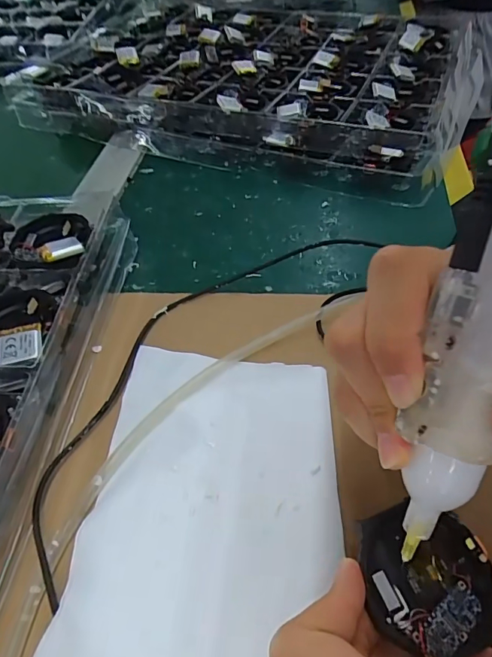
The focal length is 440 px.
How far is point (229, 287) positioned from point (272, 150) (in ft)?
0.511

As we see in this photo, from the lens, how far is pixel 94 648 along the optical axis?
0.167 metres

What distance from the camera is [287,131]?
0.382 m

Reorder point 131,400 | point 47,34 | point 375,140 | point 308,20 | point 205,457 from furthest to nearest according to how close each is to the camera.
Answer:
point 47,34
point 308,20
point 375,140
point 131,400
point 205,457

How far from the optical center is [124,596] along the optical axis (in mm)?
180

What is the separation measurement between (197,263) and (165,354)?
9.0 centimetres

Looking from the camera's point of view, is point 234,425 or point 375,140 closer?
point 234,425

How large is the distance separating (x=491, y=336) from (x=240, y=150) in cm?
32.9

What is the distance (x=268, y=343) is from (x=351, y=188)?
0.593ft

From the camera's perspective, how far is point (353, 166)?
357 millimetres

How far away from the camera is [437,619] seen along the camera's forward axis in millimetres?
141

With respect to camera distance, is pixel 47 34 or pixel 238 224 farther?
pixel 47 34

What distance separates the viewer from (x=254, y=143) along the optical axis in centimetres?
38.8

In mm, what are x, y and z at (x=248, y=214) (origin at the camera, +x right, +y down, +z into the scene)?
(3, -92, 361)

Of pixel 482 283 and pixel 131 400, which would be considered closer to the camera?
pixel 482 283

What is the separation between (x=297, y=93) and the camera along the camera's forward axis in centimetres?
40.9

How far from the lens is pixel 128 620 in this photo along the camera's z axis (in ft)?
0.571

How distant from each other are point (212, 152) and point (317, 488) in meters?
0.325

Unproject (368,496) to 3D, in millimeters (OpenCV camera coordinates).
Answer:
(58, 79, 201)

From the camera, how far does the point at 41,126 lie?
48.9 cm

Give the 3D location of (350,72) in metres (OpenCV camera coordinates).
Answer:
(0.106, -0.255, 0.439)

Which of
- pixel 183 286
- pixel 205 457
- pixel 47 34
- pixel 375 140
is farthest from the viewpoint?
pixel 47 34

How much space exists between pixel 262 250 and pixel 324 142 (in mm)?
122
